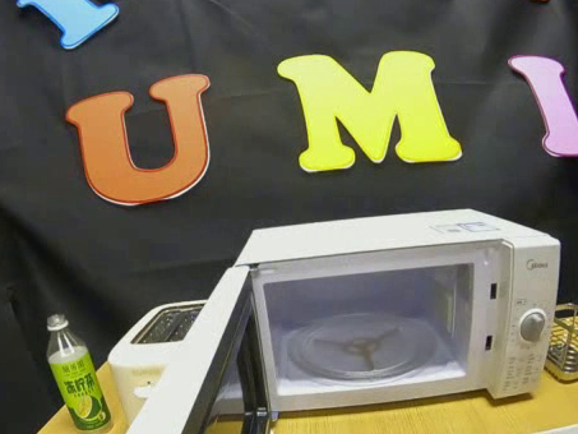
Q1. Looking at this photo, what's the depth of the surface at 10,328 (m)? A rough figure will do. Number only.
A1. 0.70

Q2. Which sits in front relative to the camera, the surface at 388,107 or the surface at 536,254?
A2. surface at 536,254

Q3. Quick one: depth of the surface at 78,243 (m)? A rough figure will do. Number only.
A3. 0.75

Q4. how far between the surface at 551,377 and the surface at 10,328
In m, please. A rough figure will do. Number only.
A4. 1.05

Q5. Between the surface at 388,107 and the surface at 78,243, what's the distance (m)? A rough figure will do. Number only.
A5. 0.72

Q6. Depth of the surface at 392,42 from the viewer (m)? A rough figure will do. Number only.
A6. 0.82

